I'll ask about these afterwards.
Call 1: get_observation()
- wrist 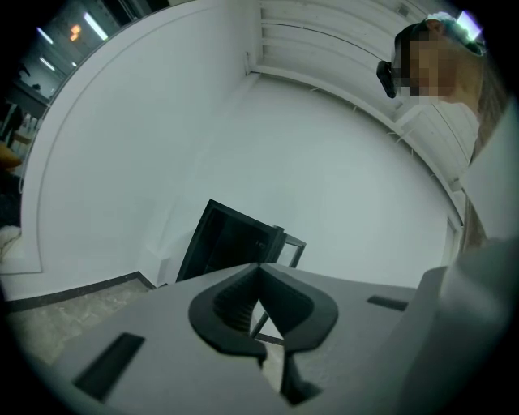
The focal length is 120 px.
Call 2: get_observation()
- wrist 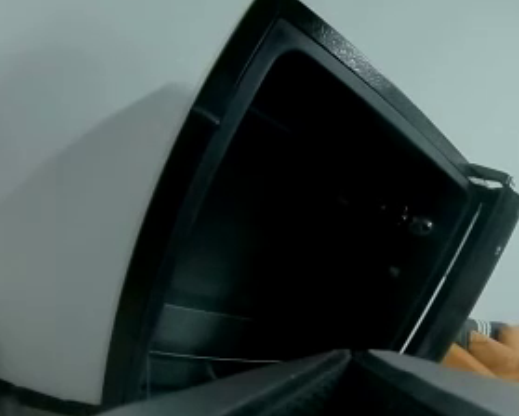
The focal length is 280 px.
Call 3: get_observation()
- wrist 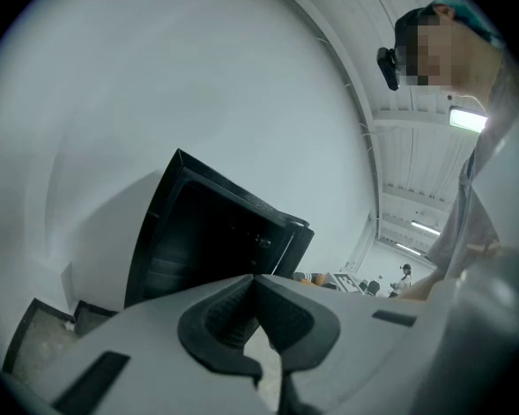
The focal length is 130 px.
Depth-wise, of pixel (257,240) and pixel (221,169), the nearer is pixel (257,240).
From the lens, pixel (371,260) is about 375.5 cm away.
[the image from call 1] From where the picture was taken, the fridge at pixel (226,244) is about 81.1 cm away.
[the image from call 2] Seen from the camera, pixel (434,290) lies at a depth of 33.3 cm.
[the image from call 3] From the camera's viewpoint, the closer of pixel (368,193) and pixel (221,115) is pixel (221,115).
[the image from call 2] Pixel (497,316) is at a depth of 121.1 cm.
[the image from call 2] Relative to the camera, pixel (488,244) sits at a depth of 28.5 cm.
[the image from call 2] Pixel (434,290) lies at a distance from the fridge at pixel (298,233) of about 29.7 cm.
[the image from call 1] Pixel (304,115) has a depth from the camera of 106.8 cm.
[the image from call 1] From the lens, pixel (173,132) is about 77.2 cm away.
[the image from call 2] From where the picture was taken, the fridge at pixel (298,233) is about 57.1 cm away.
